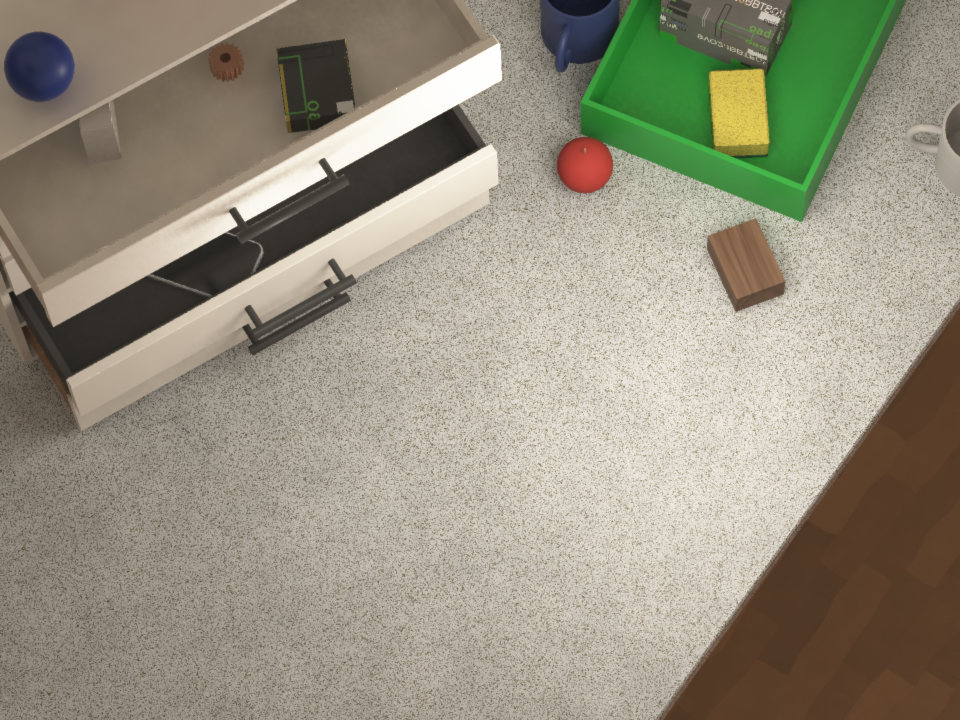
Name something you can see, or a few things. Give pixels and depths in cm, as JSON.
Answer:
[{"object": "block", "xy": [745, 265], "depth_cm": 377.2}, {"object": "box", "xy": [315, 84], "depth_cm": 346.6}]

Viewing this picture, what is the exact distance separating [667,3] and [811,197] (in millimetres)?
261

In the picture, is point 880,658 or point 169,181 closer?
point 169,181

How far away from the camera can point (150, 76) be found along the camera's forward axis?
11.194 feet

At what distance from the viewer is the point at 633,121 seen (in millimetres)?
3796

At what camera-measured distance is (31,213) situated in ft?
11.319

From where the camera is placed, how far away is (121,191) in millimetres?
3456

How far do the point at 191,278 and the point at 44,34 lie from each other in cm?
42.0

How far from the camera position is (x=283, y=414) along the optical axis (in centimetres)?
375.7

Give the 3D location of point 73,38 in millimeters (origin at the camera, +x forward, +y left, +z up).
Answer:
(3426, 390, 309)

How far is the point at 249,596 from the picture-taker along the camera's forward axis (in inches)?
144.86

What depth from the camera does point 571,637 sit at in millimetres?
3652

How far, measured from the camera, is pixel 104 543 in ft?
12.161

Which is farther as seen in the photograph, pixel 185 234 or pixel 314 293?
pixel 314 293

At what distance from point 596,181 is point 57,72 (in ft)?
2.289

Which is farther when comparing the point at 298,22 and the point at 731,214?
the point at 731,214

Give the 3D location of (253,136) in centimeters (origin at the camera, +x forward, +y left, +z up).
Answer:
(347.5, 22.1, 21.8)

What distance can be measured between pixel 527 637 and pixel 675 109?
62.3 cm
